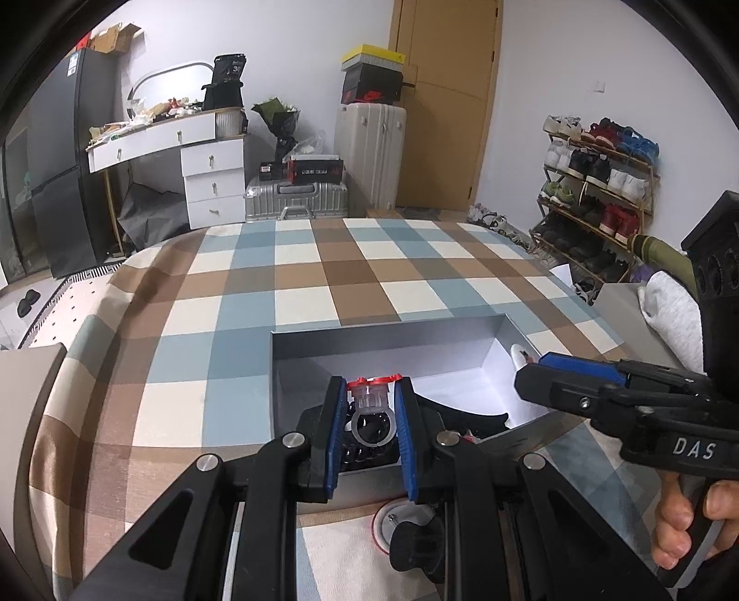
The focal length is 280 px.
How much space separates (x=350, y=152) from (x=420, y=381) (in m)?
1.38

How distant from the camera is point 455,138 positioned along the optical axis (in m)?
1.81

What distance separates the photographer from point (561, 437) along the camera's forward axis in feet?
0.63

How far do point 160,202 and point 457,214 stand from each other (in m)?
2.18

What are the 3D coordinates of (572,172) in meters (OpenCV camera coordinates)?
(1.002, -0.710, 1.006)

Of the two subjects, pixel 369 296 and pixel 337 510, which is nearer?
pixel 337 510

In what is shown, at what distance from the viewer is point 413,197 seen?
2.03 metres

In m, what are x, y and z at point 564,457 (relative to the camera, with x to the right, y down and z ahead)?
(0.164, 0.119, 0.176)

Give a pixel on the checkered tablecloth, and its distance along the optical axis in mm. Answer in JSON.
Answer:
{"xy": [323, 277], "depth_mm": 353}

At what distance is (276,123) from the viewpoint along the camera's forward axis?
1.28 meters

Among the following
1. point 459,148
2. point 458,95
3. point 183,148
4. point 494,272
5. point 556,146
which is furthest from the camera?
point 459,148

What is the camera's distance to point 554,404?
10.5 centimetres

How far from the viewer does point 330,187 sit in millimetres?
1169

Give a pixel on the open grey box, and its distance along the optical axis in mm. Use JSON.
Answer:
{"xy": [387, 339], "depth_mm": 200}

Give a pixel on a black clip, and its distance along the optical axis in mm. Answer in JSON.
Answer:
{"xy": [415, 545], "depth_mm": 113}

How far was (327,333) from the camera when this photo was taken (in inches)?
7.18

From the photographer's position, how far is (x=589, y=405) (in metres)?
0.09

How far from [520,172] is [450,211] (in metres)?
0.69

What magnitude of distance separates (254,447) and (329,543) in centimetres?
8.3

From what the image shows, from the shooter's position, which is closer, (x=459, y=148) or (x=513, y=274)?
(x=513, y=274)
